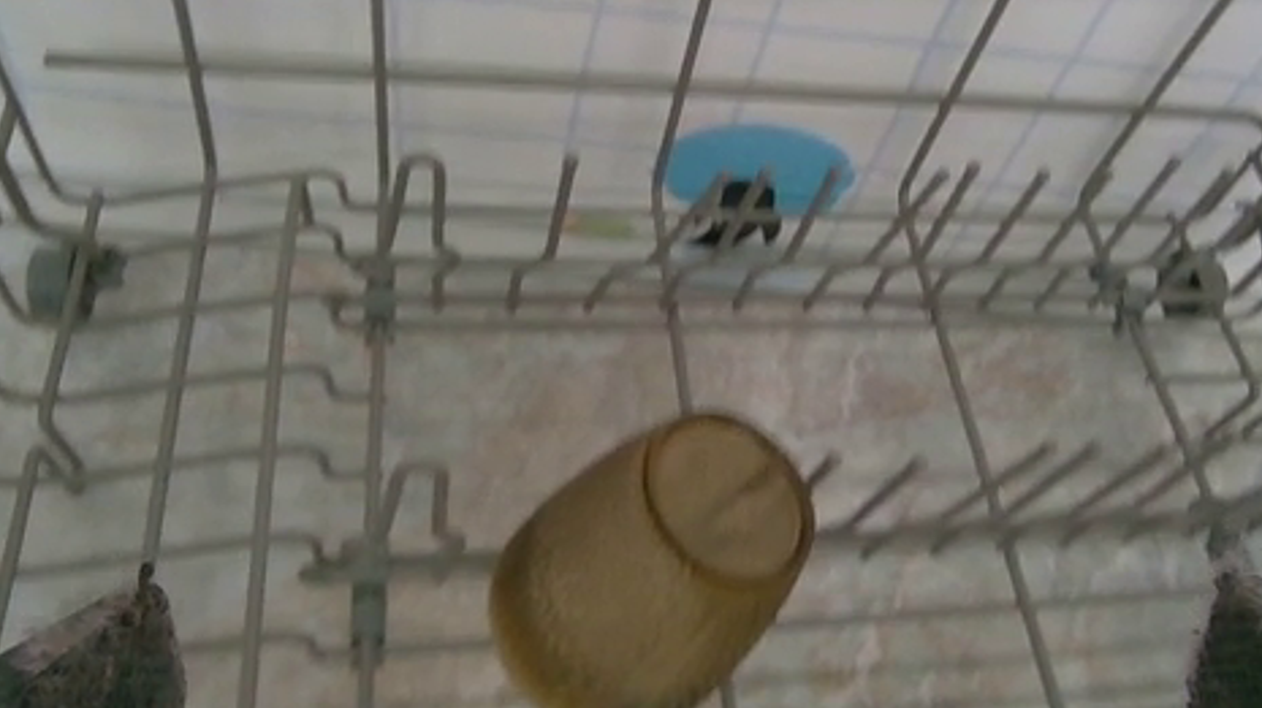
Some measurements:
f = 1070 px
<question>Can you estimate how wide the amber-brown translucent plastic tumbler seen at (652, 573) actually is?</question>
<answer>6.3 cm</answer>
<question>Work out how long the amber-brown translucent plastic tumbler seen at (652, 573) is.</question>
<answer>9.6 cm</answer>
